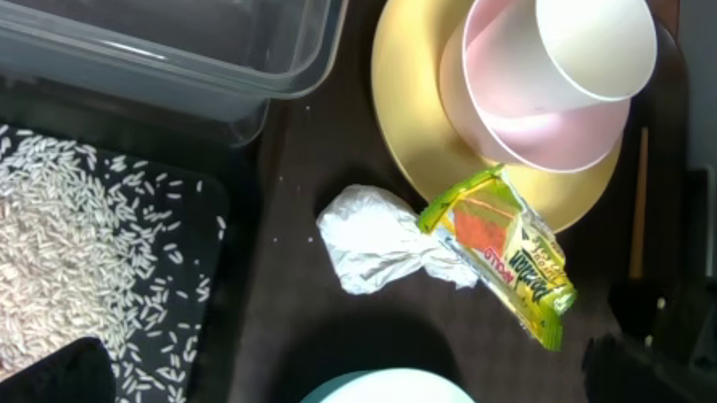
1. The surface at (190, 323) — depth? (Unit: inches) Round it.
10 inches
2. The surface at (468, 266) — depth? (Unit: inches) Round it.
11 inches
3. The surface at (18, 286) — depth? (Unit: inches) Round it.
9 inches
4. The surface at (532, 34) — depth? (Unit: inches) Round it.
10 inches
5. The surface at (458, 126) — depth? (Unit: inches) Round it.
12 inches
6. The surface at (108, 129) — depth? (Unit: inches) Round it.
10 inches
